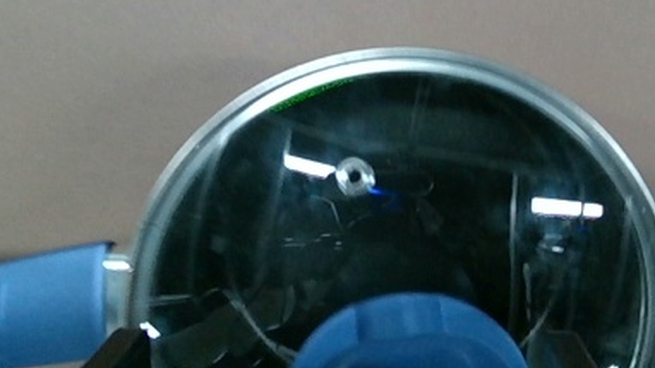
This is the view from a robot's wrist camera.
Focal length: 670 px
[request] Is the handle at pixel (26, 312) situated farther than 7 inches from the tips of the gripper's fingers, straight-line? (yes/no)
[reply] No.
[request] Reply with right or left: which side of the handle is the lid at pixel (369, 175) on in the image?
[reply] Right.
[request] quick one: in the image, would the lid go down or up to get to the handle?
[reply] Down.
